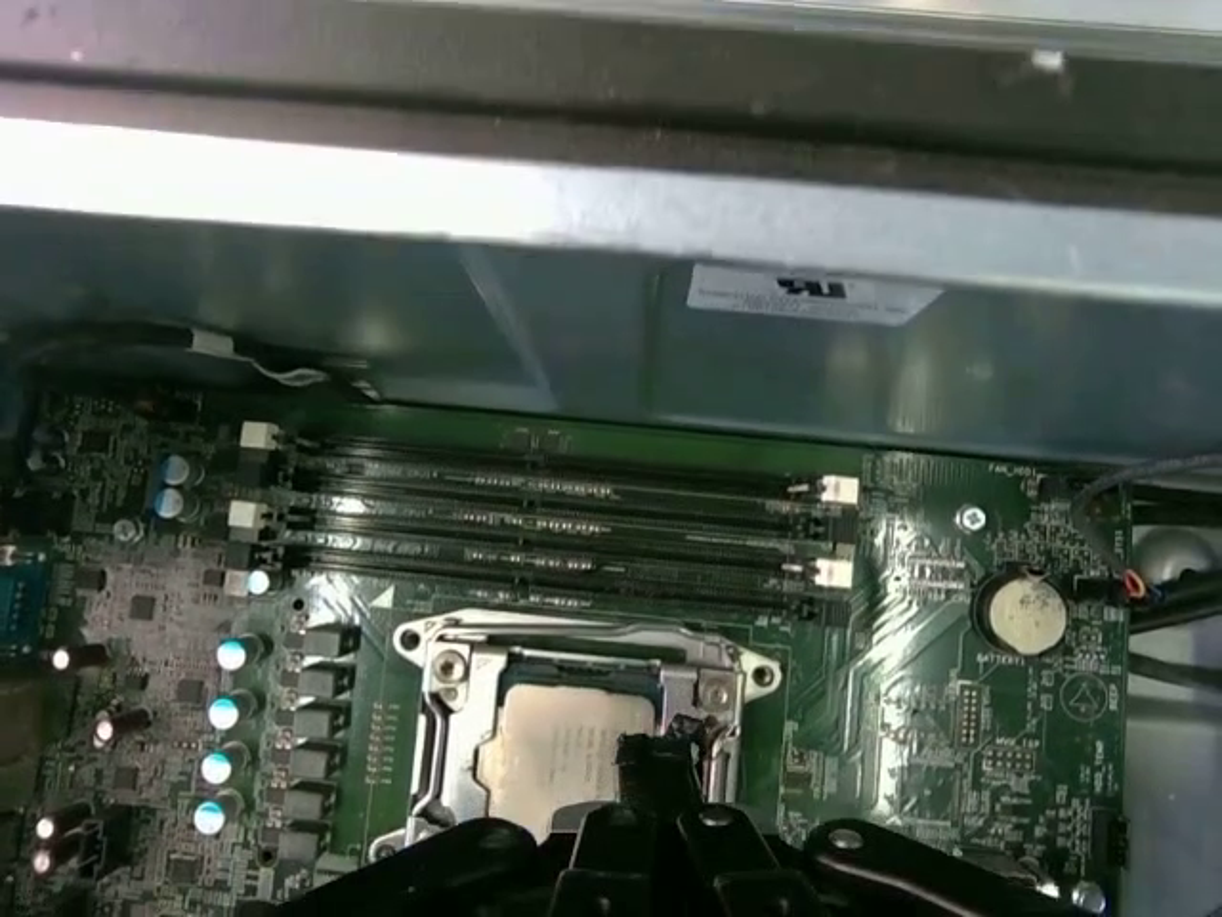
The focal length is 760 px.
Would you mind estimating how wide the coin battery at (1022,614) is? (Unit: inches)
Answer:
~0.9in.
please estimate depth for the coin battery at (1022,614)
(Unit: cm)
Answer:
~19.6cm.
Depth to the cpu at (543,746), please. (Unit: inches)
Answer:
~7.6in.
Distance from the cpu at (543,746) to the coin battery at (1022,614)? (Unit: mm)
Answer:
~129mm.
